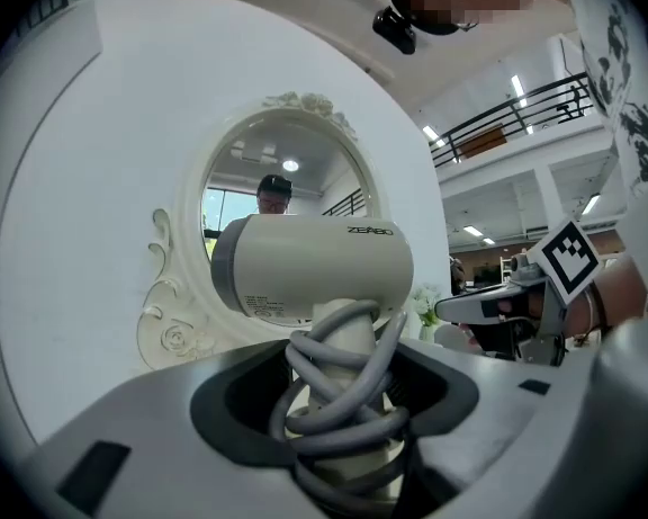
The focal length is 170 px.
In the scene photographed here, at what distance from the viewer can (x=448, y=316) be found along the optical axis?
0.552 feet

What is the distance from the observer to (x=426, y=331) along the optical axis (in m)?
0.51

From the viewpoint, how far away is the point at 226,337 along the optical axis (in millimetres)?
284

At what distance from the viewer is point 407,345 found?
0.08 m

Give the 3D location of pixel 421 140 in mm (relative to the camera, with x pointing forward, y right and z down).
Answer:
(912, 655, -824)

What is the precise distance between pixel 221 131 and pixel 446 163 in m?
3.64

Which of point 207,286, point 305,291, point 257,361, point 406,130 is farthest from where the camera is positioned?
point 406,130

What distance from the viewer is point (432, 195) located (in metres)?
0.83

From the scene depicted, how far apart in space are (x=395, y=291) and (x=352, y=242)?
4.2 cm

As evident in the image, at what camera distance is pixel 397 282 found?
101 mm

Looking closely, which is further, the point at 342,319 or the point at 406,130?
the point at 406,130

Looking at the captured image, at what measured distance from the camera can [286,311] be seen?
107mm

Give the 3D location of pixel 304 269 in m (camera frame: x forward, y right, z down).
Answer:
(0.099, -0.012, 0.006)

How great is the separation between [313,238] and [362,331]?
0.202ft

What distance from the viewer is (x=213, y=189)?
324 mm

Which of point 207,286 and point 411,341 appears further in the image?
point 207,286

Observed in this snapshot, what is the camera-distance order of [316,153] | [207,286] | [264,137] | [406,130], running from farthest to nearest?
[406,130], [316,153], [264,137], [207,286]

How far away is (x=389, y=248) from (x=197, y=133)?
1.497ft

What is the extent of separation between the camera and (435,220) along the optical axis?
79.7cm

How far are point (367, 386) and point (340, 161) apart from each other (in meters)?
0.59

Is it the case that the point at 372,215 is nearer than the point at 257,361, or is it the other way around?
the point at 257,361

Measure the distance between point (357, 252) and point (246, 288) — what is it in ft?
0.23

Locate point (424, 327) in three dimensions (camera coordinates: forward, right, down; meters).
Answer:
(0.516, 0.350, 0.240)
